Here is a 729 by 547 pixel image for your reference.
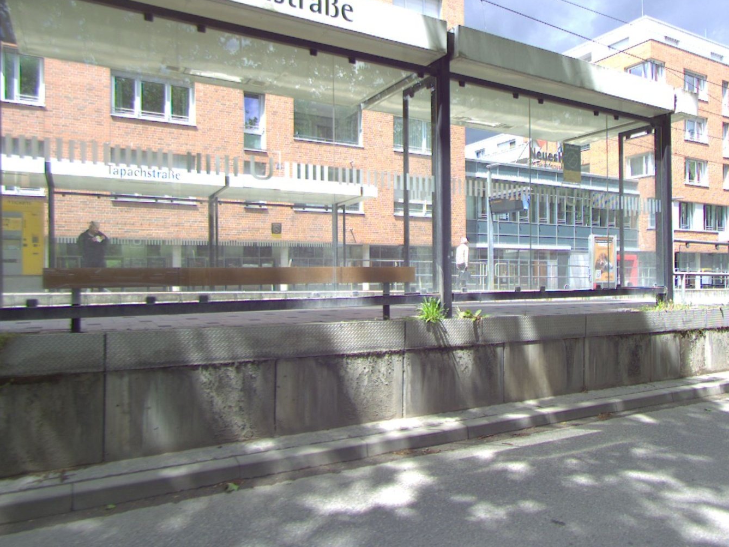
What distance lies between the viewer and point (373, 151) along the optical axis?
75.9 ft

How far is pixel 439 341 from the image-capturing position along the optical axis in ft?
16.4

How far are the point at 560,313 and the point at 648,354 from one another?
1.66 m

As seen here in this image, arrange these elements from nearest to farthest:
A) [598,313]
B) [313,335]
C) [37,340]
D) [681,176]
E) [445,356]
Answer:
1. [37,340]
2. [313,335]
3. [445,356]
4. [598,313]
5. [681,176]

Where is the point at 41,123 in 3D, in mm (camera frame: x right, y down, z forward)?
(-10286, -4616, 17571)

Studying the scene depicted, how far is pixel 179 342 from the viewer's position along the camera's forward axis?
3927 mm

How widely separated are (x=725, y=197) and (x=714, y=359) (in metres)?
36.1

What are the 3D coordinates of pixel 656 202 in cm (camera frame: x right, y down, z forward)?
(381, -89, 683)

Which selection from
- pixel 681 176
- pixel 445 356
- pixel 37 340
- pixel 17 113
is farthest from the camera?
pixel 681 176

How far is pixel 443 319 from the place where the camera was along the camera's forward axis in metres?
5.03

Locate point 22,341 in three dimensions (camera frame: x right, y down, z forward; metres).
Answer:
(-2.16, 0.41, 3.49)

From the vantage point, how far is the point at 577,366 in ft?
19.6

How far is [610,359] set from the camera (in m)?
6.21

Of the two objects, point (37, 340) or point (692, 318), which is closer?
point (37, 340)

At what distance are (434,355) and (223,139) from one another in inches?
677

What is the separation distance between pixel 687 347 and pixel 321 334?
525 centimetres

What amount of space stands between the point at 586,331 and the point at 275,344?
12.0 feet

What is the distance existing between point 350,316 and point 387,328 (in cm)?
46

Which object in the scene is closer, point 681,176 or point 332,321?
point 332,321

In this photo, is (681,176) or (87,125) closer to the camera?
(87,125)

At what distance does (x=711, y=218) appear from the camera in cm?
3598

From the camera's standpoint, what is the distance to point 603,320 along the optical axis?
611 cm

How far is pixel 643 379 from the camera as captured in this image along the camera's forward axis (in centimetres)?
640
